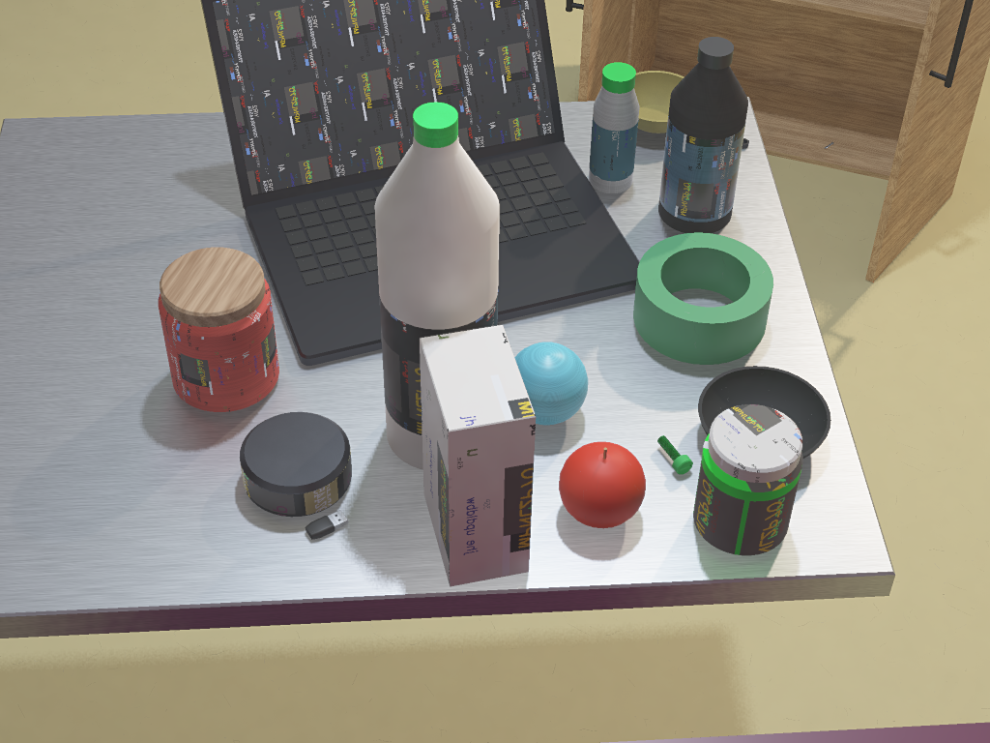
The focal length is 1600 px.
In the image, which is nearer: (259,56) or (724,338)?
(724,338)

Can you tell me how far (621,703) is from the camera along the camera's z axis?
6.705 ft

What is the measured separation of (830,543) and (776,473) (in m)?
0.110

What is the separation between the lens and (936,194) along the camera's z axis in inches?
105.99

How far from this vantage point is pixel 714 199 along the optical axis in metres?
1.442

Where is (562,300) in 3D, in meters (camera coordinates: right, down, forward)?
(0.058, -0.062, 1.389)

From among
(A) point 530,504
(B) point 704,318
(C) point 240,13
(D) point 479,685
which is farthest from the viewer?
(D) point 479,685

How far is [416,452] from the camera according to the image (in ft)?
4.102

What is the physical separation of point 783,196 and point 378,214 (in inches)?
69.59

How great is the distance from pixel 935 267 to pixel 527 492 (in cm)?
169.8

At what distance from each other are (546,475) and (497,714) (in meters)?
0.849

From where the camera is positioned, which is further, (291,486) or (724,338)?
(724,338)

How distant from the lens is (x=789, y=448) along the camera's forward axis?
115.0 cm

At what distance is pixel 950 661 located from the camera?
6.877ft

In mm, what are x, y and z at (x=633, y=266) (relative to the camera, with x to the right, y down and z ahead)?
(123, -93, 1418)

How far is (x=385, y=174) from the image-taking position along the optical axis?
1502 mm

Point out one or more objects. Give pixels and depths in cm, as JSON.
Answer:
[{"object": "bottle", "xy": [431, 262], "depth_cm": 110.6}, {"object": "box", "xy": [477, 454], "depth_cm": 108.4}]

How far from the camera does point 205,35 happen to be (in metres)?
3.103
